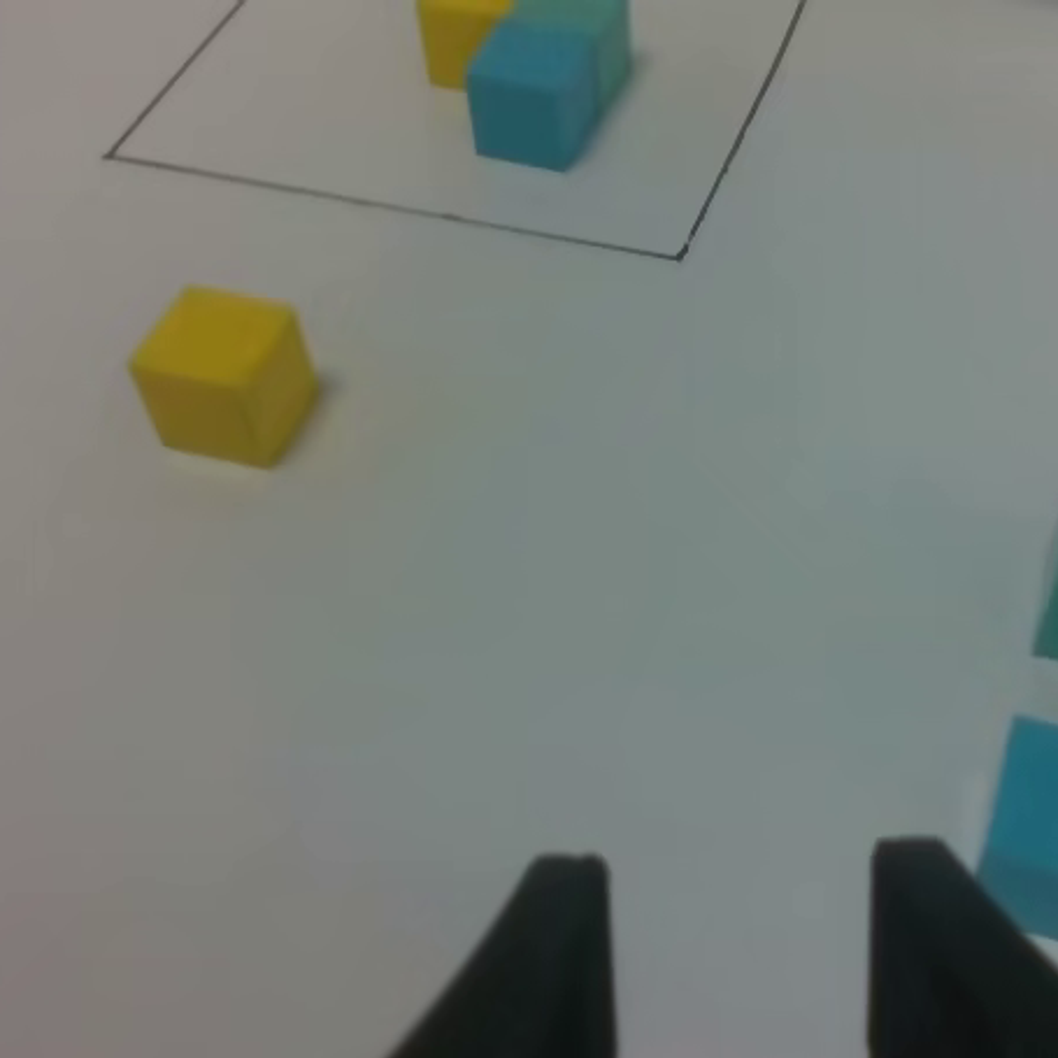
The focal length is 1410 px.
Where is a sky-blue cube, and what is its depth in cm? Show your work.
Pixel: (533, 75)
Edge pixels: (468, 95), (596, 95)
Span in pixels = 596 - 468 = 128 px
Physical span ≈ 5.0 cm
Depth = focal length · physical span / span in pixels = 1410 · 5.0 / 128 = 55.1 cm
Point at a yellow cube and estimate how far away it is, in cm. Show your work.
Pixel: (224, 373)
Edge pixels: (134, 356), (314, 394)
Span in pixels = √((314 - 134)² + (394 - 356)²) = 184 px
Physical span ≈ 5.6 cm
Depth = focal length · physical span / span in pixels = 1410 · 5.6 / 184 = 42.9 cm
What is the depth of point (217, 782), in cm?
38.3
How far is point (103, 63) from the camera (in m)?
0.60
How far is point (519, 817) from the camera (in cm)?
37.7
